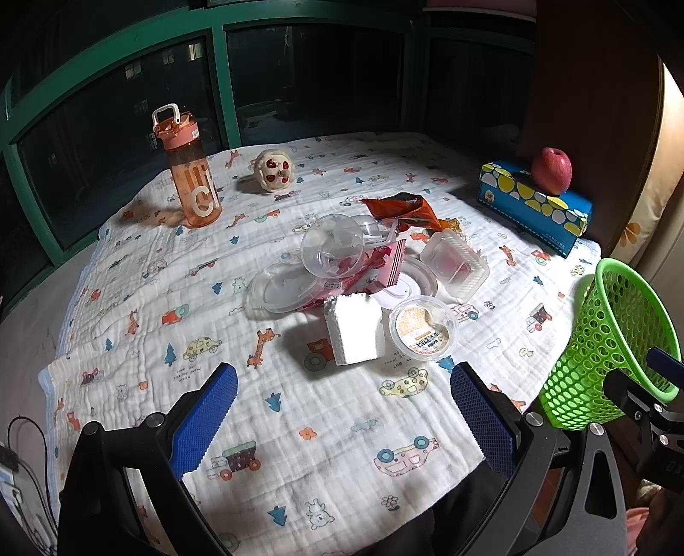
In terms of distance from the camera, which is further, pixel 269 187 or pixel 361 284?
pixel 269 187

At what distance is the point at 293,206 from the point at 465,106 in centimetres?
66.8

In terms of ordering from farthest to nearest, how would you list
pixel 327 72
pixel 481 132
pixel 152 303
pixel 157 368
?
1. pixel 481 132
2. pixel 327 72
3. pixel 152 303
4. pixel 157 368

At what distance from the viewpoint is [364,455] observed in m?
0.190

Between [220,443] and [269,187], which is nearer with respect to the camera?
[220,443]

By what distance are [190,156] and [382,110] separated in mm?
663

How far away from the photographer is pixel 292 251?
0.371 metres

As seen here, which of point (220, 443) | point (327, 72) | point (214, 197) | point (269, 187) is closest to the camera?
point (220, 443)

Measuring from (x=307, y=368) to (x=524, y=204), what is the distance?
0.444 m

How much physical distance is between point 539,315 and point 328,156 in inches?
24.02

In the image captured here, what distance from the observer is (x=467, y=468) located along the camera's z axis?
0.553 feet

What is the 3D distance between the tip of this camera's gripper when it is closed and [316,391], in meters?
0.121

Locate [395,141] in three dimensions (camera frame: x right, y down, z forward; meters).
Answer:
(0.167, -0.463, 0.709)

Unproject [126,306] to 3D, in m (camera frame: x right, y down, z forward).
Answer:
(-0.328, 0.023, 0.303)

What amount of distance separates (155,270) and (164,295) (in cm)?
7.7

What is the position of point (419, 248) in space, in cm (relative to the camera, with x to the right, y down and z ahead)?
(11.4, -6.2, 37.0)

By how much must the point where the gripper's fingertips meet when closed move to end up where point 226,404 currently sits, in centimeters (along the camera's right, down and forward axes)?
(-4.9, 1.4, -3.2)

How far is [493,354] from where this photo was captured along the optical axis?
0.801 feet

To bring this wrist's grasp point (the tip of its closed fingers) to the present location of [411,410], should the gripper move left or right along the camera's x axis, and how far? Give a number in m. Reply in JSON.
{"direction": "right", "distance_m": 0.064}

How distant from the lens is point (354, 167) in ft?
1.896

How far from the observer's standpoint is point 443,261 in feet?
0.970

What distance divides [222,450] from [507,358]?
302mm

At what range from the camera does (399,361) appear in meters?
0.252

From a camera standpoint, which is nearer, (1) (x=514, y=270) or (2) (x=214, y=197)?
(1) (x=514, y=270)

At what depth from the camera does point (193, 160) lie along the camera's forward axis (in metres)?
0.352

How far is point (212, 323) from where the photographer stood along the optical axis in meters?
0.289

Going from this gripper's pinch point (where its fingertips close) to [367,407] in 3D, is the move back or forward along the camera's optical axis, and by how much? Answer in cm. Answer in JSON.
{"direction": "forward", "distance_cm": 9.1}
